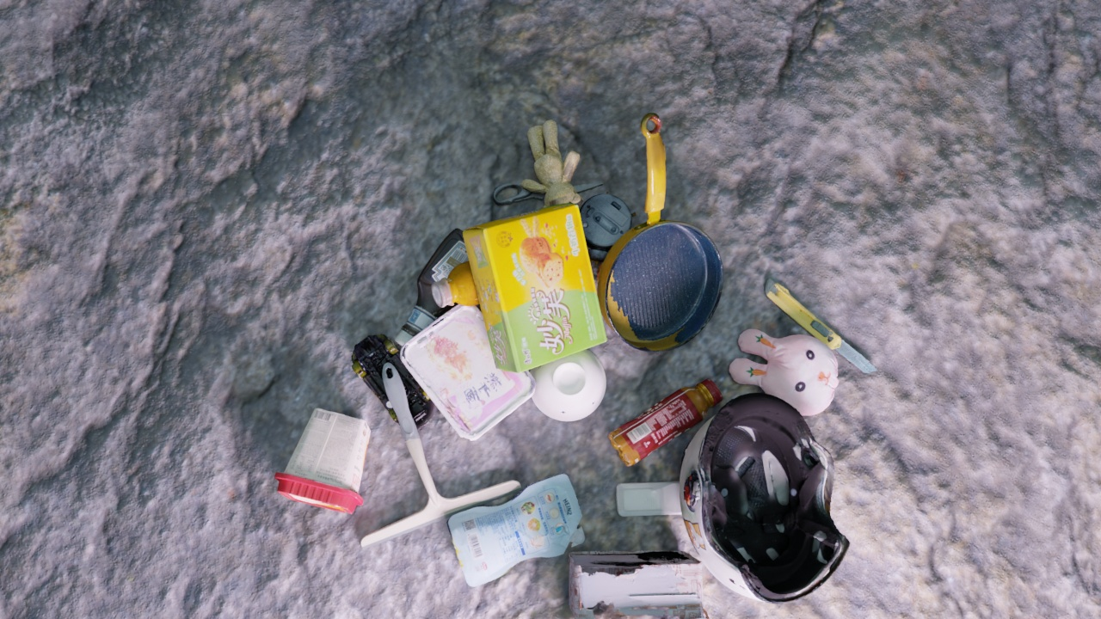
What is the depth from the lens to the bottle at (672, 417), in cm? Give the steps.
Opposite edges: (617, 452), (718, 387)
True size parallel to the image plane: about 17.7 cm
Apparent size = sqrt((718 - 617)^2 + (452 - 387)^2) = 120 px
Focal length: about 790 px
Distance = focal length * true size / apparent size = 790 * 17.7 / 120 = 116.5 cm
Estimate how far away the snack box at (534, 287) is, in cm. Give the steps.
Opposite edges: (516, 216), (550, 362)
True size parallel to the image plane: about 21.2 cm
Apparent size = sqrt((550 - 516)^2 + (362 - 216)^2) = 150 px
Distance = focal length * true size / apparent size = 790 * 21.2 / 150 = 111.7 cm
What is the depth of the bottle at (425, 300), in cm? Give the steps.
Opposite edges: (453, 229), (406, 342)
True size parallel to the image plane: about 18.4 cm
Apparent size = sqrt((453 - 406)^2 + (342 - 229)^2) = 122 px
Distance = focal length * true size / apparent size = 790 * 18.4 / 122 = 119.1 cm
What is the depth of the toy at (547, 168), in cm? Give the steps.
Opposite edges: (551, 120), (551, 205)
True size parallel to the image plane: about 13.2 cm
Apparent size = 205 - 120 = 85 px
Distance = focal length * true size / apparent size = 790 * 13.2 / 85 = 122.7 cm
